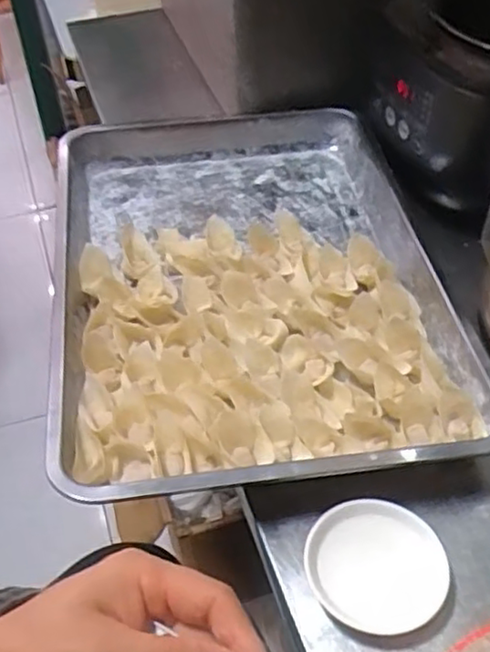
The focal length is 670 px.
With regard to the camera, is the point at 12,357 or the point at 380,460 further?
the point at 12,357

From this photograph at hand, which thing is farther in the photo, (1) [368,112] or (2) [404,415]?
(1) [368,112]

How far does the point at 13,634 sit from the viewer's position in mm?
274

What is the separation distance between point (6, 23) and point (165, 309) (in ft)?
6.021

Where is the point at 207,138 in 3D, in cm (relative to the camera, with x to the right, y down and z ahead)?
(-4.2, -21.0, 77.5)

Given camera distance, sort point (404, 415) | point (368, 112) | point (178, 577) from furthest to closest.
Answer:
point (368, 112) → point (404, 415) → point (178, 577)

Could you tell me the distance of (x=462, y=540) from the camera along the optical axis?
17.98 inches

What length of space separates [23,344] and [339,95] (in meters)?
1.094

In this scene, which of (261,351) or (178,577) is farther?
(261,351)

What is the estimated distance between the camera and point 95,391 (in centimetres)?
53.5

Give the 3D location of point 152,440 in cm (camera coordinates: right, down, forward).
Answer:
(-7.1, 8.9, 50.8)

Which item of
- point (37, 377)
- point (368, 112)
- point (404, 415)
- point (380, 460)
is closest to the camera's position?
point (380, 460)

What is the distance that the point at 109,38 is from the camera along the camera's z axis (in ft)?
4.095

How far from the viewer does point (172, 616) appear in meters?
0.293

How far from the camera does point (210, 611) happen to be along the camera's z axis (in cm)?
28.7

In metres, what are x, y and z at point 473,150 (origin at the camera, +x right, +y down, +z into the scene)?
(0.209, -0.159, 0.627)

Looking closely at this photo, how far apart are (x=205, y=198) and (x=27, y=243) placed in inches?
45.56

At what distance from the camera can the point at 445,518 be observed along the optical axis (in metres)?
0.468

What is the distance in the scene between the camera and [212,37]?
1.087 metres

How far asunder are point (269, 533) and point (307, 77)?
553 mm

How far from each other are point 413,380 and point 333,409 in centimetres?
6.8

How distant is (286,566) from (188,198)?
1.417 feet

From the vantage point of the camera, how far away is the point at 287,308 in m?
0.595
